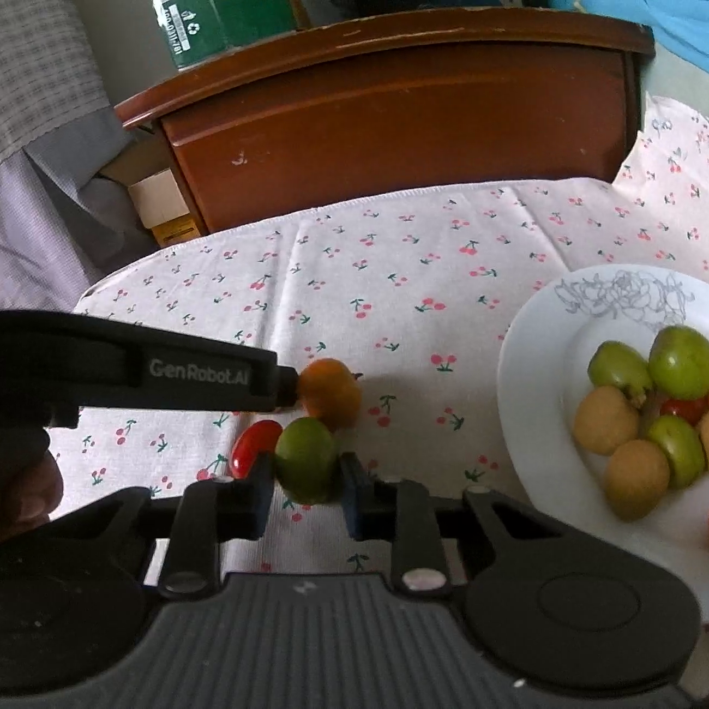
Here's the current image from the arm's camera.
To reach the horizontal middle of the picture, the plate near (553, 338) must slide left.
Taking the plate near (553, 338) as reference, the orange near (329, 392) appears on the left side in the photo.
